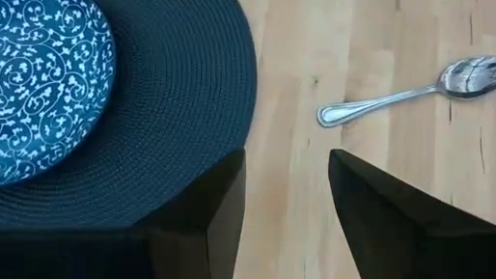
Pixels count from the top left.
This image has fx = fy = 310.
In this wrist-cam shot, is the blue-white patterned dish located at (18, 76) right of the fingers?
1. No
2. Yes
1
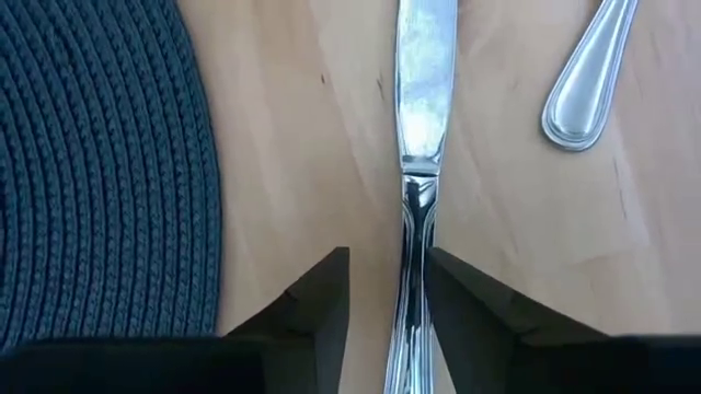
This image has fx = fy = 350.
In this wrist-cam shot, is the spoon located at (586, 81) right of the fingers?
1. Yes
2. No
1
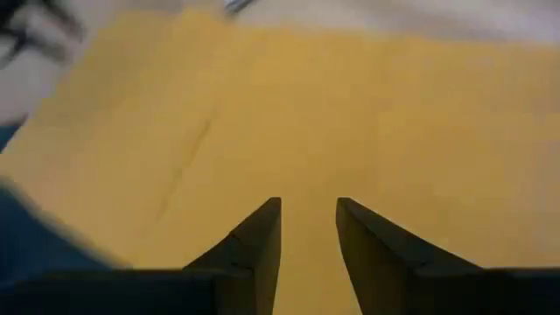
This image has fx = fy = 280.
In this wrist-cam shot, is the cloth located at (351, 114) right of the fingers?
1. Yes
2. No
1
